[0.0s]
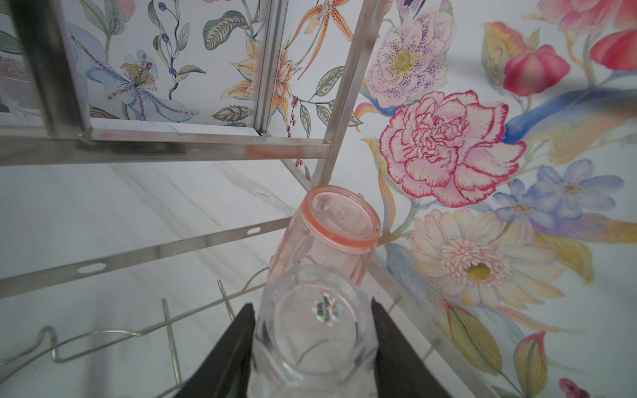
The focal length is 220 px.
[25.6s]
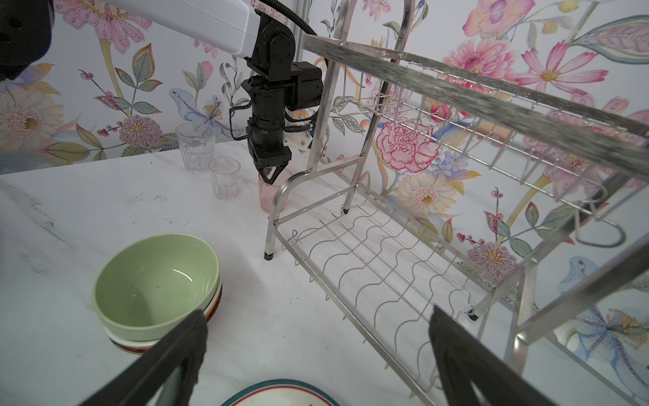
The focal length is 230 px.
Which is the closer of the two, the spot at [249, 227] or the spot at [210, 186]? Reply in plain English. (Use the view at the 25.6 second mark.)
Pretty sure it's the spot at [249, 227].

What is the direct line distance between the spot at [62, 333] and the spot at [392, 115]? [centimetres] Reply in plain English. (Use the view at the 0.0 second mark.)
Looks like 39.3 cm.

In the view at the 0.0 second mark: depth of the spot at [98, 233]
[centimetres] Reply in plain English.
The spot at [98, 233] sits about 23.1 cm away.

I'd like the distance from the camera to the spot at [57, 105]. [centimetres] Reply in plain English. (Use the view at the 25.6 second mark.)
Depth: 47.3 cm.

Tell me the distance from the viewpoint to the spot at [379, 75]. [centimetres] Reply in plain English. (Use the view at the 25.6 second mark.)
Looks like 18.5 cm.

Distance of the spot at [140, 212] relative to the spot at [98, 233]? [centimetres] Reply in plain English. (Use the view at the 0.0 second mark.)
approx 4.4 cm

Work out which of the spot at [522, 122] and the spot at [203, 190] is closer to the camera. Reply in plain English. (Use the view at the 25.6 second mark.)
The spot at [522, 122], I think.

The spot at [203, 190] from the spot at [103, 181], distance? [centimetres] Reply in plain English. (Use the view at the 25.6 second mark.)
~18.9 cm

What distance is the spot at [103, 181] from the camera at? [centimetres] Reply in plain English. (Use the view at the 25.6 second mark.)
Its depth is about 46.9 cm.

